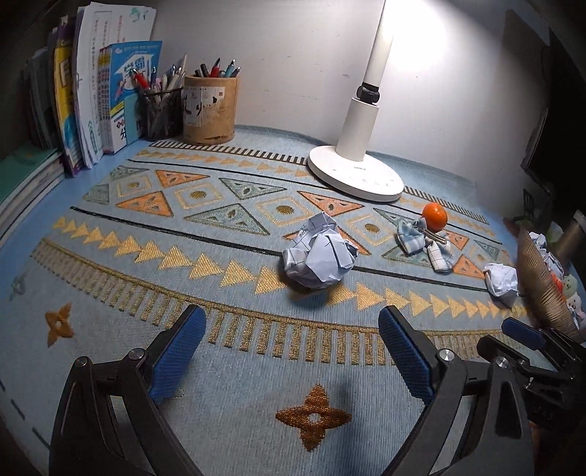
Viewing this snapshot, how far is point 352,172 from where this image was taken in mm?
308

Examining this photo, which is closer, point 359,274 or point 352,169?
point 359,274

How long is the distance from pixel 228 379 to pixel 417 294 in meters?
0.18

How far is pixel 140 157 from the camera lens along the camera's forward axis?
0.951 feet

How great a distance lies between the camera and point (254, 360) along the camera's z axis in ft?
0.42

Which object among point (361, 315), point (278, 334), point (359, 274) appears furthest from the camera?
point (359, 274)

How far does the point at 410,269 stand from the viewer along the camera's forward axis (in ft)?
0.69

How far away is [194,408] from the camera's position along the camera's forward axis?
9.6 cm

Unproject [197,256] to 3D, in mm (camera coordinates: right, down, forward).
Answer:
(-77, 10, 177)

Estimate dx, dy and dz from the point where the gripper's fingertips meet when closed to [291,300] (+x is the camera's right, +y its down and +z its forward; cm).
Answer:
(0.1, 0.7, 3.4)

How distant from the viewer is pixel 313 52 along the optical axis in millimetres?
287

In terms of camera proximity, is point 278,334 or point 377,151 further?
point 377,151

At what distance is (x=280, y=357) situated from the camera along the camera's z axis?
5.15 inches

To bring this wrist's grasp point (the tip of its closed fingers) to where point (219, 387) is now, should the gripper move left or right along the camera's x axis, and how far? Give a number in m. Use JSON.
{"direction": "left", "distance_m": 0.042}

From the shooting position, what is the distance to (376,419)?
105 millimetres

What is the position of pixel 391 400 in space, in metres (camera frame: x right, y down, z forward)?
(0.069, 0.106, 0.114)

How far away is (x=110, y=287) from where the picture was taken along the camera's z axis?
13.6 cm

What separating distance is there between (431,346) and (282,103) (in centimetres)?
43.0

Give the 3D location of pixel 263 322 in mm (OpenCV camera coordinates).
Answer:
(-18, 54, 147)

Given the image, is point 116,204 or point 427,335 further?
point 116,204

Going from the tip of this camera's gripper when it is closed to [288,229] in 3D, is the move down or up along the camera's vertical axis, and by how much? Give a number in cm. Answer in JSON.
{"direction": "up", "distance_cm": 4.9}

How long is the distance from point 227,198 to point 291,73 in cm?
27.9

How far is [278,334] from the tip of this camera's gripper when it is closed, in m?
0.03

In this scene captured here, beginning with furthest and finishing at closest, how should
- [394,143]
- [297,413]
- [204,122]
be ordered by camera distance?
[394,143], [204,122], [297,413]

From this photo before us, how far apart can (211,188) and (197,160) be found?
86 mm

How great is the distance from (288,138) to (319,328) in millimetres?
366

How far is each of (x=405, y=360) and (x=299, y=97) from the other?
0.42 meters
